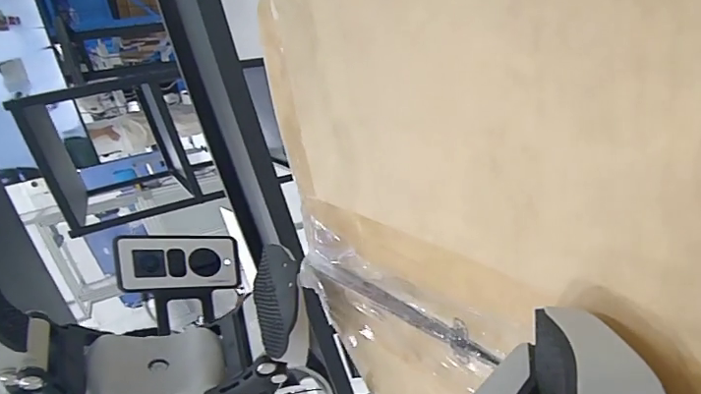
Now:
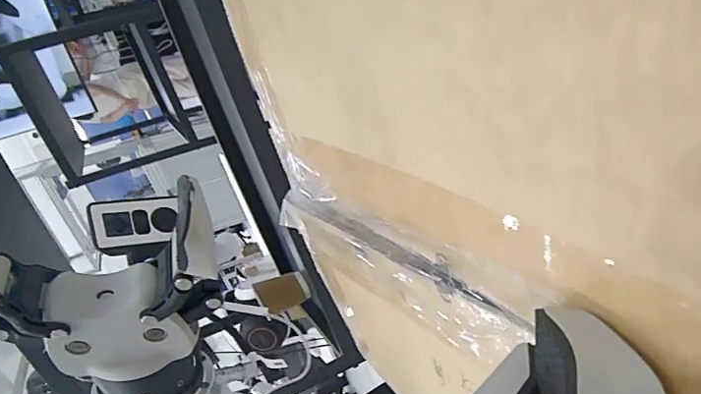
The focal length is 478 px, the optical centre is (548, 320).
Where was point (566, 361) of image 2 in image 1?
on the gripper
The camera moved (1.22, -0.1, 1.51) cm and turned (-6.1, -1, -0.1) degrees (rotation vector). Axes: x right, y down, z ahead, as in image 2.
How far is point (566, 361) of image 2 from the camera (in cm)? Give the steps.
Match in image 1: it moves with the camera, so can't triangulate
Depth: about 10.0 cm
